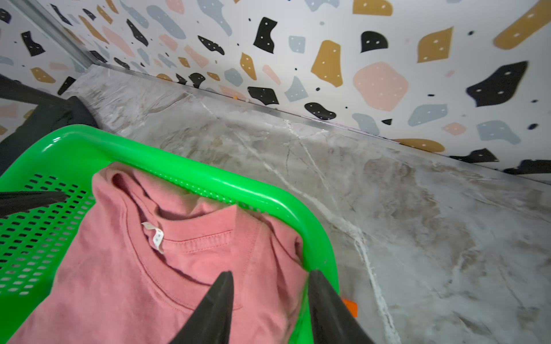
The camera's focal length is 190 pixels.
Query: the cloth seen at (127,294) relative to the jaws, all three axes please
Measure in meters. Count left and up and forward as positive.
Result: (0.141, -0.095, 0.053)
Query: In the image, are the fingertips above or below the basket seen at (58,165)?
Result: below
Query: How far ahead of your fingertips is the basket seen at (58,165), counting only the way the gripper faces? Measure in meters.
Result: 0.157
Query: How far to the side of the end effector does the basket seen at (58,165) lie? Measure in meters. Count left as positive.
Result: 0.273
